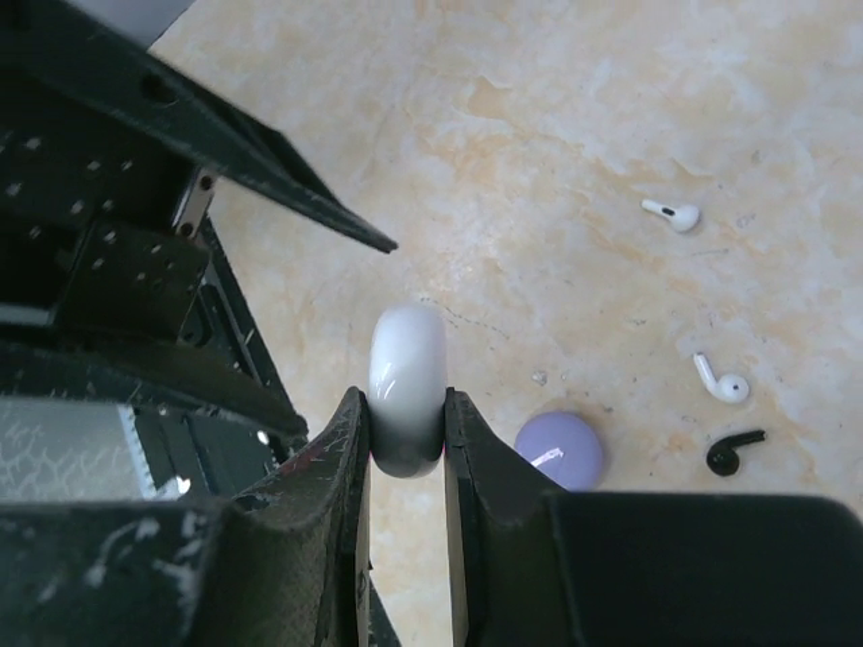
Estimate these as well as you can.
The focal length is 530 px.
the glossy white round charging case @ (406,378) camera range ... 13 centimeters
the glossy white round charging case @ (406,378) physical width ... 2 centimeters
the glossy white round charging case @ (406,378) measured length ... 5 centimeters
